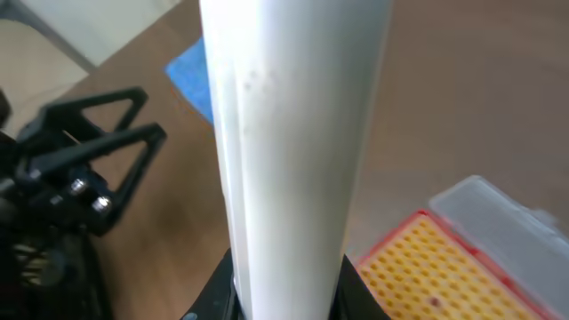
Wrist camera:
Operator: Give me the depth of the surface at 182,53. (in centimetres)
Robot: ~59.4 cm
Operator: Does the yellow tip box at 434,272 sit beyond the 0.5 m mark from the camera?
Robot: No
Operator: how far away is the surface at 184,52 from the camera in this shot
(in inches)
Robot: ~23.5 in
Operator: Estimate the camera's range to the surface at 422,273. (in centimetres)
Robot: ~22.4 cm
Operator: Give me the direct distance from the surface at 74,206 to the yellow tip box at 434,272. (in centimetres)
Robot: ~26.8 cm
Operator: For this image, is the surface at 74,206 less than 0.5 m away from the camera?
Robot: Yes
